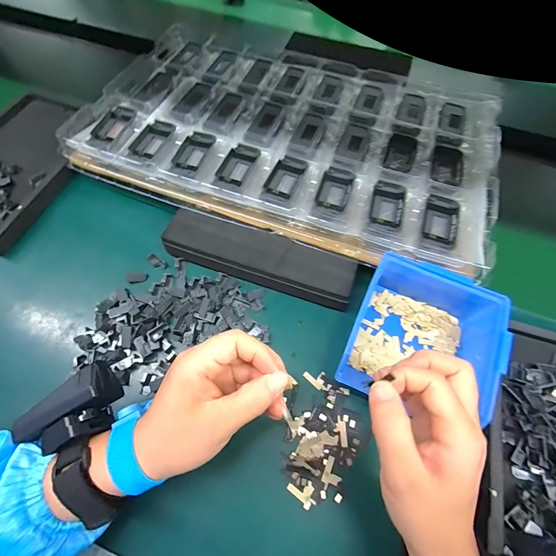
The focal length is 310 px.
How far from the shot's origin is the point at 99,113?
0.408m

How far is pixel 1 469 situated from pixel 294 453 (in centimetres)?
22.0

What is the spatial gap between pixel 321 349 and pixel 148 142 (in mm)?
325

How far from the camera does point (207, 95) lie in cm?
42.4

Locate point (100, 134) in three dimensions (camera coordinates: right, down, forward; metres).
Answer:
(-0.222, -0.180, 0.391)

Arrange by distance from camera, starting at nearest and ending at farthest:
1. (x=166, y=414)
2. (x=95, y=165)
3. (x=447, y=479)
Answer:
(x=447, y=479) < (x=166, y=414) < (x=95, y=165)

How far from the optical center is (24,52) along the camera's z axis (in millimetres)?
816

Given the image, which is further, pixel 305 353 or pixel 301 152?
pixel 301 152

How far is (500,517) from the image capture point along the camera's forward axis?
0.837ft

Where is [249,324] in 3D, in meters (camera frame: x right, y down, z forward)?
(-0.031, 0.051, 0.342)

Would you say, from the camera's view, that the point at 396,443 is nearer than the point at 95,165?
Yes

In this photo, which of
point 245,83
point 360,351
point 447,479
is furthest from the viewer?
point 245,83

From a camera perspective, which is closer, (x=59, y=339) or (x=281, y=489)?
(x=281, y=489)

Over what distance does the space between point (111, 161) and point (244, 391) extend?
320mm

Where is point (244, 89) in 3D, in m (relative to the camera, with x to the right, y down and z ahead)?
(-0.046, -0.261, 0.432)

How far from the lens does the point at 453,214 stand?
34.5 cm

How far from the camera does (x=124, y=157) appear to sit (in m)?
0.373

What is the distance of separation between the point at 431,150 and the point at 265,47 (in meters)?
0.501

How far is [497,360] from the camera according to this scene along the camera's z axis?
0.270 meters

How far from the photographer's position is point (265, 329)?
342 millimetres

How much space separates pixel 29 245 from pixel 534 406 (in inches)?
22.40

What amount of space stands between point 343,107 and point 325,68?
0.244 feet

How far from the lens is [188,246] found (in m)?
0.351
